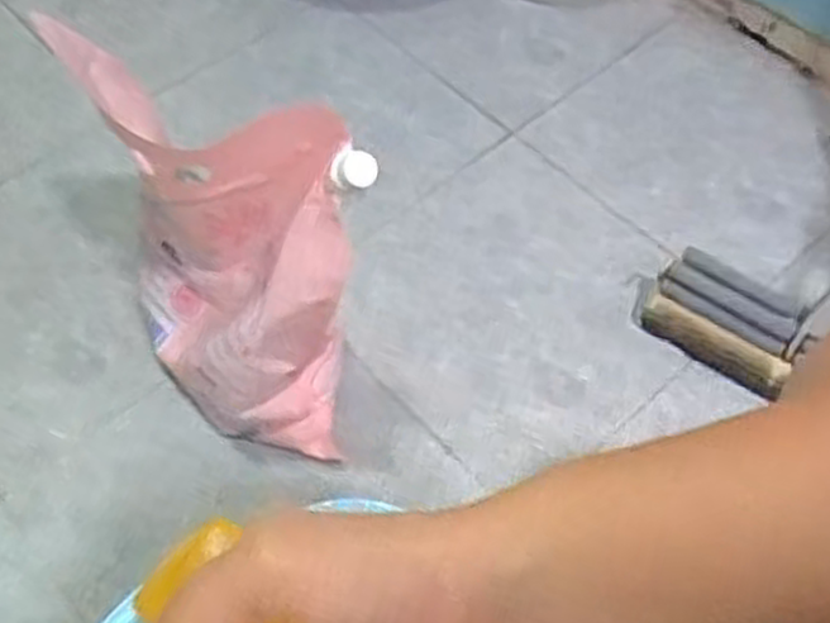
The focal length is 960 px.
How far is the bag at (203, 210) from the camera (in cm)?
73.9
